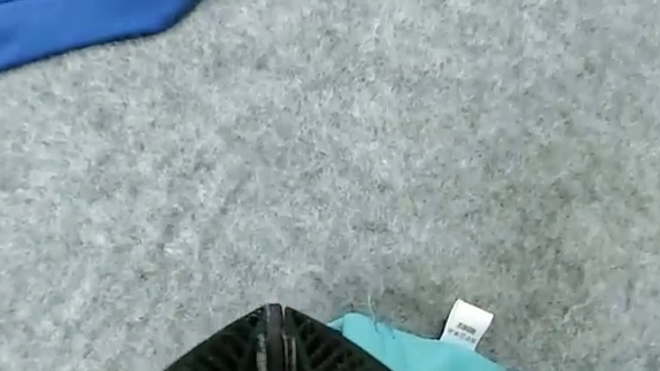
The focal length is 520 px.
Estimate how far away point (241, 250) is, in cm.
16.2
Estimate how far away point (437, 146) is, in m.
0.171
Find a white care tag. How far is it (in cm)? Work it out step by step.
Position in the image: (466, 325)
Edges: (447, 318), (482, 334)
Apparent span = sqrt((482 - 447)**2 + (334 - 318)**2) = 38 px
Physical span ~ 1.3 cm
Distance = focal length * physical span / apparent span = 520 * 1.3 / 38 = 17.8 cm
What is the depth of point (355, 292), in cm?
16.6
